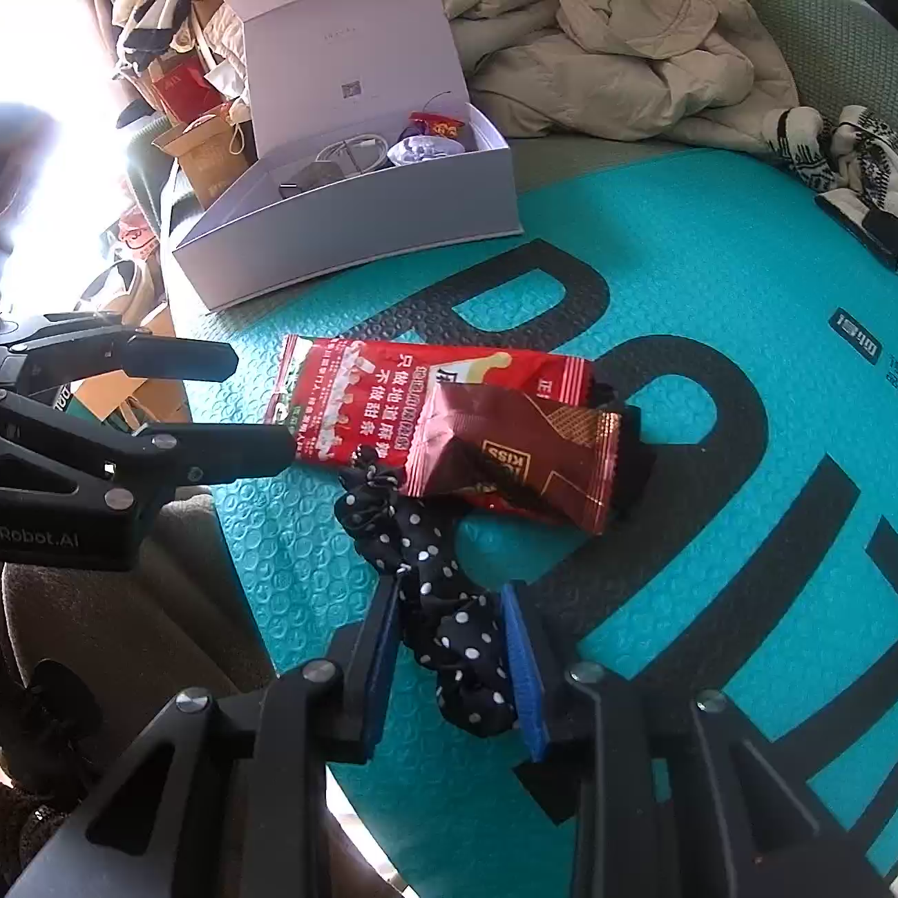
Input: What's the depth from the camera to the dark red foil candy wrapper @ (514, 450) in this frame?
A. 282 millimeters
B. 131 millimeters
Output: B.
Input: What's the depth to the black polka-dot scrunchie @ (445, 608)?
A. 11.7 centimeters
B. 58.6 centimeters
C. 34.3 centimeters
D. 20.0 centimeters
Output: A.
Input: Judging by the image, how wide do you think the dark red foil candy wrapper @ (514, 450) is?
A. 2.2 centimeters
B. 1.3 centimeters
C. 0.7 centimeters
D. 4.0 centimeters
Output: D.
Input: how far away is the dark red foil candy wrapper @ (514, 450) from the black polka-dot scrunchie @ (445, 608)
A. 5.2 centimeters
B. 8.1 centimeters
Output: A.
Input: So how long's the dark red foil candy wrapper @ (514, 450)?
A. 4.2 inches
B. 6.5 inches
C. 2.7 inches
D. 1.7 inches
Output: C.
